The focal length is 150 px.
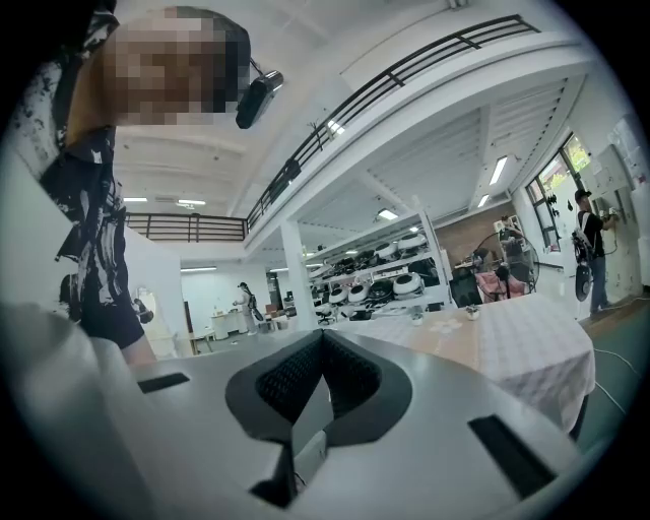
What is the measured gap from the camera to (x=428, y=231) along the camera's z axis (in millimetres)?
1257

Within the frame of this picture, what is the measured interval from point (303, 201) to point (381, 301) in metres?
1.894

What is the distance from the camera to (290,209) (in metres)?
2.668

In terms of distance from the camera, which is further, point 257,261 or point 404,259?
point 257,261

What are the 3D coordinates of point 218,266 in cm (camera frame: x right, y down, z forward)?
(-384.0, 32.8, 493.7)

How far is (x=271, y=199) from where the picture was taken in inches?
144.32

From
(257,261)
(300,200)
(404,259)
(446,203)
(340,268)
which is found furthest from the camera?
(257,261)

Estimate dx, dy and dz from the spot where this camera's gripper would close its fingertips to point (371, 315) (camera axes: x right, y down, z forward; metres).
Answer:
(0.970, 1.140, 2.875)

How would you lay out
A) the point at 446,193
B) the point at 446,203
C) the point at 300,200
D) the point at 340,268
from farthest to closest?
the point at 446,203 > the point at 446,193 > the point at 300,200 > the point at 340,268

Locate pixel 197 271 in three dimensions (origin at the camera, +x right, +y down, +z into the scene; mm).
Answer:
(-4348, 484, 4369)

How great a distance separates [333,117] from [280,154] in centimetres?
300.2

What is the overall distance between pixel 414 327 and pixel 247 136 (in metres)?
6.770

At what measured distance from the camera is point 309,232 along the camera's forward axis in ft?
14.176

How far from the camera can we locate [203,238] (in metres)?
3.936

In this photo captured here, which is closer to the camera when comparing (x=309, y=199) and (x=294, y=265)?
(x=309, y=199)

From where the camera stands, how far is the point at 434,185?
2.899 metres

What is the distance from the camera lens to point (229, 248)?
14.127 feet

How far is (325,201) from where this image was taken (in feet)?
9.837

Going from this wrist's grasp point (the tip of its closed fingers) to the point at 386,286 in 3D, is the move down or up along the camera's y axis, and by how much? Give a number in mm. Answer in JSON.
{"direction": "down", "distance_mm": 295}

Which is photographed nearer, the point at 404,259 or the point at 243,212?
the point at 404,259

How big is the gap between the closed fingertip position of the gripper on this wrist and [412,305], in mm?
1652

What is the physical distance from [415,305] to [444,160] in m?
2.628

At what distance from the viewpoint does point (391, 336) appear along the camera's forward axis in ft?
2.631

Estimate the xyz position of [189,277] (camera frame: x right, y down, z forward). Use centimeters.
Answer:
(-452.1, 67.7, 413.9)

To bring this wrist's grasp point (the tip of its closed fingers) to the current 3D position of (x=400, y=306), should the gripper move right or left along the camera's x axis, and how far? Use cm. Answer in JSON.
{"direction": "right", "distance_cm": 82.2}

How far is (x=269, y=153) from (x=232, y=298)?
16.466ft

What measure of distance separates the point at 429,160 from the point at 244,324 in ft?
22.280
